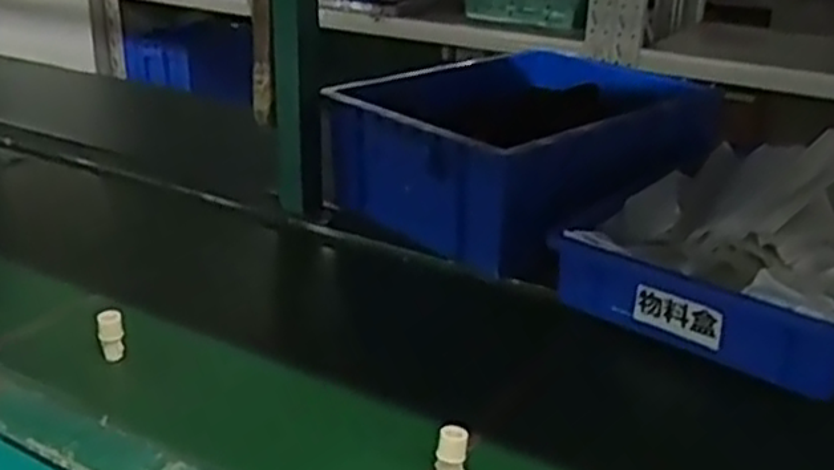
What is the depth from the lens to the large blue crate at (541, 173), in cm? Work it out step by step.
Opposite edges: (332, 181), (717, 137)
True span across the line of sight ≈ 44.9 cm
Span in the image = √((717 − 332)² + (181 − 137)²) = 388 px
Focal length ≈ 890 px
Distance from the camera = focal length × true span / span in the image = 890 × 44.9 / 388 = 103.0 cm
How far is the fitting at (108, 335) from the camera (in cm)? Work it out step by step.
Opposite edges: (107, 308), (115, 362)
True span across the line of sight ≈ 4.6 cm
Span in the image = √((115 − 107)² + (362 − 308)²) = 55 px
Distance from the camera = focal length × true span / span in the image = 890 × 4.6 / 55 = 74.4 cm
